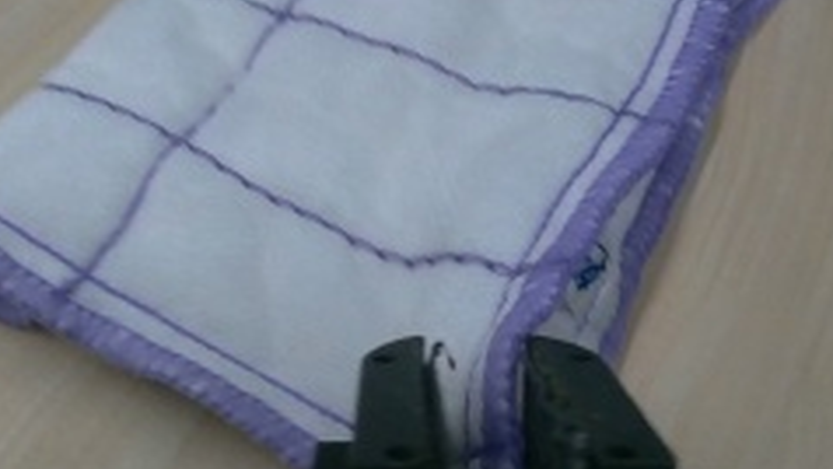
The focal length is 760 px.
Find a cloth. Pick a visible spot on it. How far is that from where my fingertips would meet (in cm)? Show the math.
Where the fingertips would meet: pixel (481, 397), depth ≈ 11.4 cm
Cloth: pixel (351, 148), depth ≈ 15.3 cm
Ahead = object depth − fingertip depth = 15.3 − 11.4 = 3.9 cm
Right of the fingertips ≈ -2.3 cm
Down from the fingertips ≈ -4.7 cm
Distance = √(ahead² + right² + down²) = √(3.9² + (-2.3)² + (-4.7)²) = 6.5 cm
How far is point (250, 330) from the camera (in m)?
0.133
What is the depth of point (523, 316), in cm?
11.2
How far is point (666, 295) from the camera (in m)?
0.144
